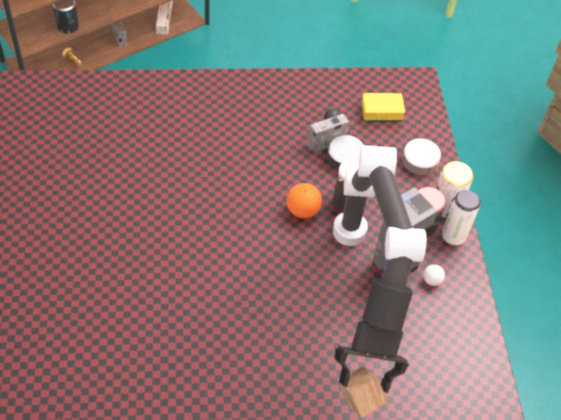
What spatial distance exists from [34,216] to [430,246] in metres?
0.846

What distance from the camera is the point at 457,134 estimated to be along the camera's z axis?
3084 mm

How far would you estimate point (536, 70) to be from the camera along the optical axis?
3302mm

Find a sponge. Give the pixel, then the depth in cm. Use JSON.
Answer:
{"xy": [382, 108], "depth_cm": 205.5}

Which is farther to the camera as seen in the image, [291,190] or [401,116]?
[401,116]

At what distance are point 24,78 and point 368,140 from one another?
83.4 centimetres

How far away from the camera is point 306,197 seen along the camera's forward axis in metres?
1.846

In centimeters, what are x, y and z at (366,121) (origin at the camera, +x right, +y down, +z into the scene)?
(20.5, -21.1, 207.2)

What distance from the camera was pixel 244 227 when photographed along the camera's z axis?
1.871 m

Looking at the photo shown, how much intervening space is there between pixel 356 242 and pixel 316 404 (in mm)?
375

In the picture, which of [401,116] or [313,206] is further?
[401,116]

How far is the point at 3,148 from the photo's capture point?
6.426 feet

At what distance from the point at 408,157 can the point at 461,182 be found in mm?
182

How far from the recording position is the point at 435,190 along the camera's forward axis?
1836mm

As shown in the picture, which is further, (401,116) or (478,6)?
(478,6)

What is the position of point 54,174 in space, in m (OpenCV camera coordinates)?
(-0.497, -0.078, 1.924)

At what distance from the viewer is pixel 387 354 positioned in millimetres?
1462

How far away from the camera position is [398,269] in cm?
143.1
